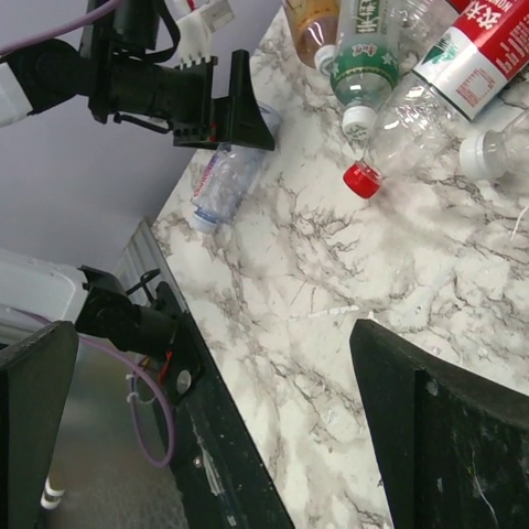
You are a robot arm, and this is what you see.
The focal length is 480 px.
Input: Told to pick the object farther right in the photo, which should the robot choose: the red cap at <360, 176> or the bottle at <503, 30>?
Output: The bottle
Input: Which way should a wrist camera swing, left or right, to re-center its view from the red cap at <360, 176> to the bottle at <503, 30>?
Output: Right
